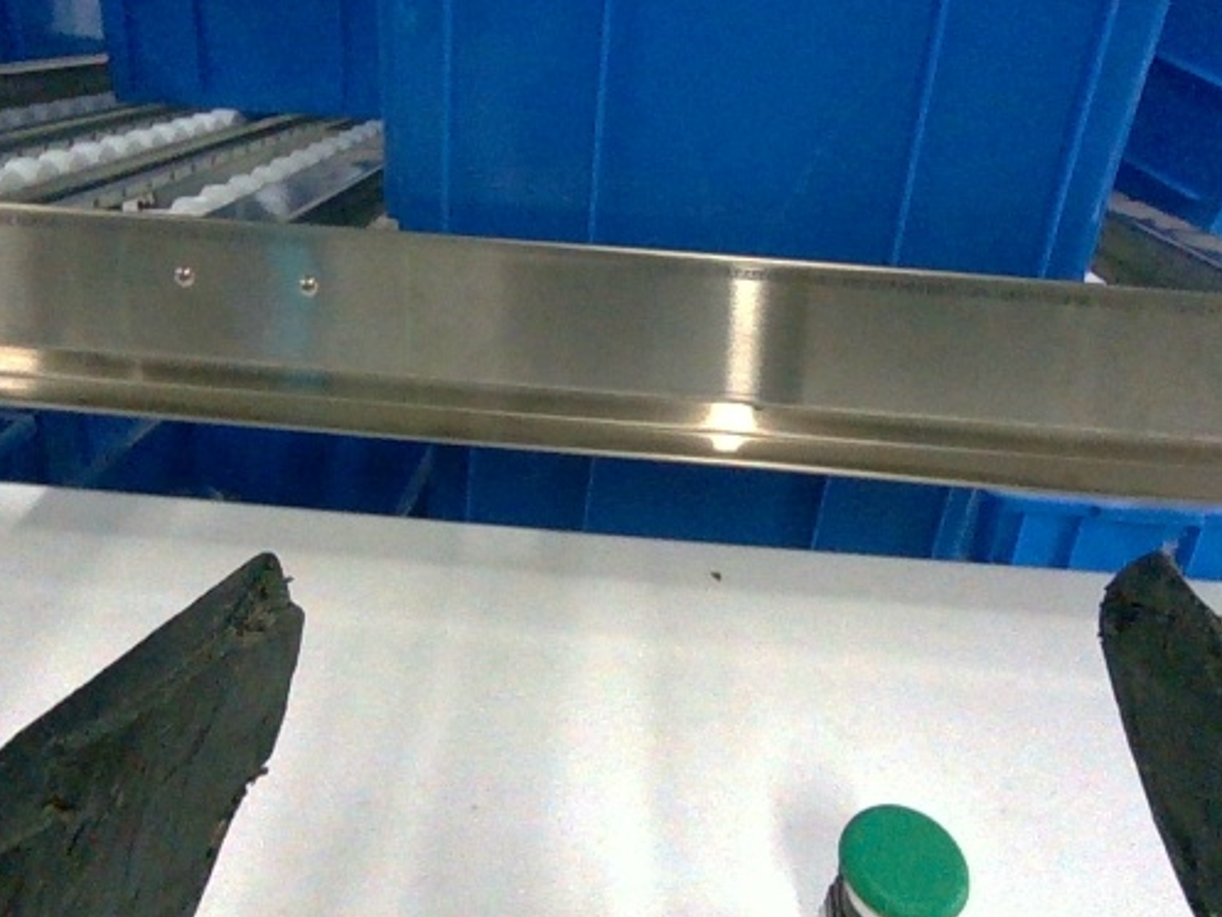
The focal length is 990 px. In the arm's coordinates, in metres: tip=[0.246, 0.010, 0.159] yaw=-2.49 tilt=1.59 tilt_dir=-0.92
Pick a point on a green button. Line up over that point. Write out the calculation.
Green button: at (901, 871)
Spot straight below the gripper: below the image
Offset right in the image ≈ 0.080 m
Offset up in the image ≈ 0.103 m
Image right, in the arm's axes = (cos(yaw), sin(yaw)) = (cos(-2.49), sin(-2.49)) = (-0.795, -0.606)
Image up, in the arm's axes = (-sin(yaw), cos(yaw)) = (0.606, -0.795)
Move = offset right × image right + offset up × image up = 0.080 × (-0.795, -0.606) + 0.103 × (0.606, -0.795) = (-0.001, -0.130) m
New position = tip + move = (0.246, 0.010) + (-0.001, -0.130) = (0.245, -0.120) m
Length of the move = √((-0.001)² + (-0.130)²) = 0.130 m
Lined up to begin with (within 0.02 m)? 0.130 ≥ 0.02, so no
